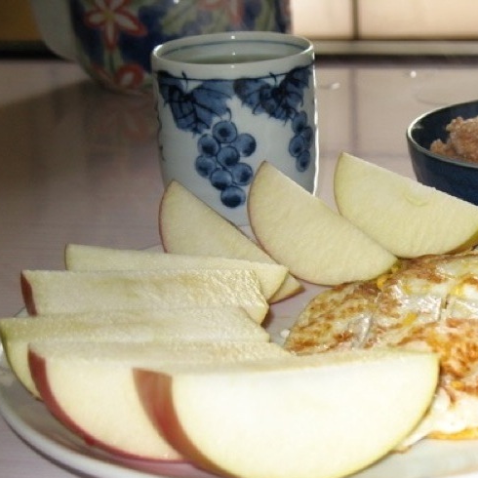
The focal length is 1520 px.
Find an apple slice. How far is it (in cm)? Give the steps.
Pixel: (294, 414)
Edge pixels: (156, 422), (431, 399)
Size in pixels = √((431 - 156)² + (422 - 399)²) = 276 px
True size ≈ 8.4 cm
Distance from the camera = focal length · true size / size in pixels = 1520 · 8.4 / 276 = 46.3 cm
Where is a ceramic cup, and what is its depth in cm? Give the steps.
Pixel: (234, 114)
Edge pixels: (217, 210), (252, 32)
Size in pixels = √((252 - 217)² + (210 - 32)²) = 181 px
True size ≈ 7.8 cm
Distance from the camera = focal length · true size / size in pixels = 1520 · 7.8 / 181 = 65.5 cm
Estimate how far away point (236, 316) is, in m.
0.52
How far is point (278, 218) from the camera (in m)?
0.62
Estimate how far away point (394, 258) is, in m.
0.60
